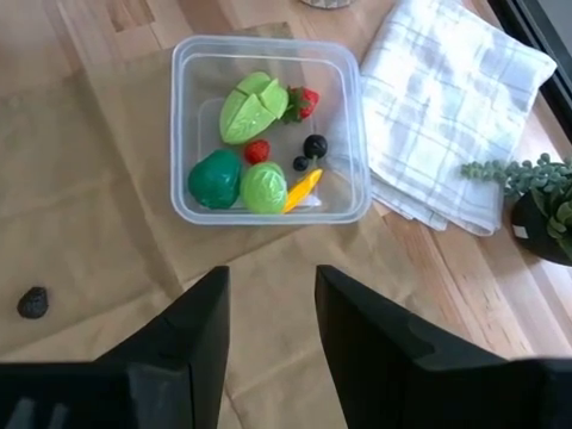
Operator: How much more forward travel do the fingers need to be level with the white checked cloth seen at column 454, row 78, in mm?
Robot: 365
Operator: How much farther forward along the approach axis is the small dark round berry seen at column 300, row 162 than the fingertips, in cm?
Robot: 28.6
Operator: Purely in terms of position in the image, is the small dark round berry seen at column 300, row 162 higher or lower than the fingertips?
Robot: Higher.
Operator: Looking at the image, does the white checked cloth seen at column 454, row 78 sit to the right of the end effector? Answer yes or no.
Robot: Yes.
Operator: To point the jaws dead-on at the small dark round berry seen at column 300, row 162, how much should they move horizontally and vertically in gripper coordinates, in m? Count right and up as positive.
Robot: 0.049, -0.031
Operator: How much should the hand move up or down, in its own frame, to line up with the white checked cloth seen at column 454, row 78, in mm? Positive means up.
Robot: 49
